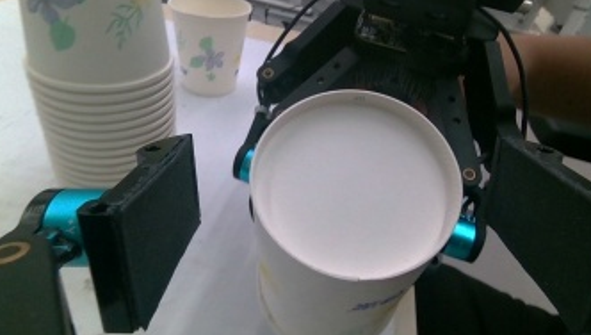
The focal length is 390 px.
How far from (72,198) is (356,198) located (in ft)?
0.199

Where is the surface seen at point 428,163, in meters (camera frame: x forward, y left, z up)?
(0.089, -0.031, 0.001)

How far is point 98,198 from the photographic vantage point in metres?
0.080

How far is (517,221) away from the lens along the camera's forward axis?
0.088 metres

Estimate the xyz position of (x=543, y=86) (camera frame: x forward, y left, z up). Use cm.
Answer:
(25.4, -16.9, 5.5)

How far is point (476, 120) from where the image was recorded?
165 mm

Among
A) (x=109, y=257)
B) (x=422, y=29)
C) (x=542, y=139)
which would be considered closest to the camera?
(x=109, y=257)

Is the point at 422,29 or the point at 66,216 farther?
the point at 422,29

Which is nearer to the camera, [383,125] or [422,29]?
[383,125]

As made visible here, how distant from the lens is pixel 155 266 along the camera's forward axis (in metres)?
0.082

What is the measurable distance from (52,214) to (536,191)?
10.2 centimetres

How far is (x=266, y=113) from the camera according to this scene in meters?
0.170

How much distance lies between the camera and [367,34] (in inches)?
6.46

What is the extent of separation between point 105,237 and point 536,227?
3.40 inches

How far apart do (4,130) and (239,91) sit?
0.645ft

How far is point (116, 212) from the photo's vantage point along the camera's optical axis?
6.8cm

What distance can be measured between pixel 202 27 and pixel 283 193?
0.911ft

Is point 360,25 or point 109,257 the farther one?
point 360,25

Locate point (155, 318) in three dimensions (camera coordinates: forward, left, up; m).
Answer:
(0.200, 0.071, -0.076)

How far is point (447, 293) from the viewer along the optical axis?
0.345 m

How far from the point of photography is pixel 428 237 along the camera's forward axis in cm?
8.1

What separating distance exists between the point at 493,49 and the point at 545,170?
0.098m

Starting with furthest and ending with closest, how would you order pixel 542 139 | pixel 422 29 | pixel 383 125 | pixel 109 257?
pixel 542 139 → pixel 422 29 → pixel 383 125 → pixel 109 257
